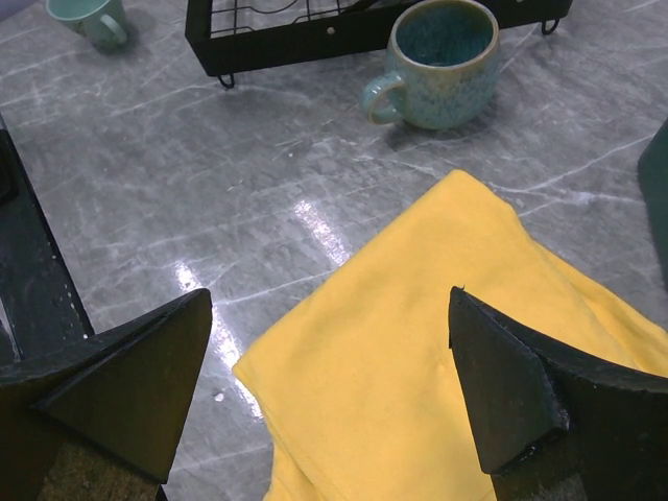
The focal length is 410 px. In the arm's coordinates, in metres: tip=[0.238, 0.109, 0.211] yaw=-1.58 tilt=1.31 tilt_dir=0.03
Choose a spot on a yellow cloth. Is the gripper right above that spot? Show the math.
Yellow cloth: at (353, 381)
Spot straight below the gripper: (369, 371)
Error right in the image ≈ -0.012 m
Error up in the image ≈ -0.007 m
Image right, in the arm's axes = (cos(yaw), sin(yaw)) = (cos(-1.58), sin(-1.58)) = (-0.009, -1.000)
Image up, in the arm's axes = (-sin(yaw), cos(yaw)) = (1.000, -0.009)
Move = error right × image right + error up × image up = -0.012 × (-0.009, -1.000) + (-0.007) × (1.000, -0.009) = (-0.007, 0.012) m
New position = tip + move = (0.238, 0.109) + (-0.007, 0.012) = (0.231, 0.121) m
Length of the move = √((-0.007)² + 0.012²) = 0.014 m
Lined up (within 0.02 m)? 0.014 < 0.02, so yes
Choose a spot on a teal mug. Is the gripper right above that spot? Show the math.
Teal mug: at (436, 84)
Spot straight below the gripper: (369, 371)
Error right in the image ≈ 0.068 m
Error up in the image ≈ 0.230 m
Image right, in the arm's axes = (cos(yaw), sin(yaw)) = (cos(-1.58), sin(-1.58)) = (-0.009, -1.000)
Image up, in the arm's axes = (-sin(yaw), cos(yaw)) = (1.000, -0.009)
Move = error right × image right + error up × image up = 0.068 × (-0.009, -1.000) + 0.230 × (1.000, -0.009) = (0.229, -0.070) m
New position = tip + move = (0.238, 0.109) + (0.229, -0.070) = (0.467, 0.039) m
Length of the move = √(0.229² + (-0.070)²) = 0.239 m
Lined up (within 0.02 m)? 0.239 ≥ 0.02, so no
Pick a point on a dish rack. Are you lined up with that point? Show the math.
Dish rack: at (235, 36)
Spot straight below the gripper: (369, 371)
Error right in the image ≈ -0.124 m
Error up in the image ≈ 0.325 m
Image right, in the arm's axes = (cos(yaw), sin(yaw)) = (cos(-1.58), sin(-1.58)) = (-0.009, -1.000)
Image up, in the arm's axes = (-sin(yaw), cos(yaw)) = (1.000, -0.009)
Move = error right × image right + error up × image up = -0.124 × (-0.009, -1.000) + 0.325 × (1.000, -0.009) = (0.326, 0.121) m
New position = tip + move = (0.238, 0.109) + (0.326, 0.121) = (0.564, 0.230) m
Length of the move = √(0.326² + 0.121²) = 0.348 m
Lined up (within 0.02 m)? 0.348 ≥ 0.02, so no
